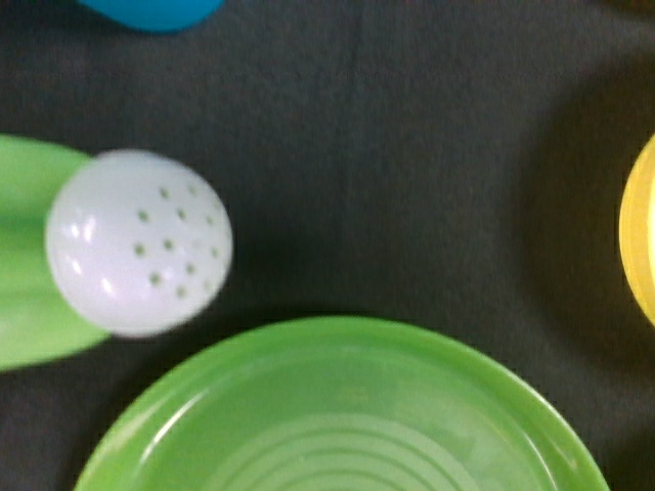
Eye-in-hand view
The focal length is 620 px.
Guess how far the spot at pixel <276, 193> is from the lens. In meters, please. 0.219 meters
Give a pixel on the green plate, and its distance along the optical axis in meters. <348, 410>, 0.217 meters
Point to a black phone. not in the image
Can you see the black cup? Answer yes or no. no
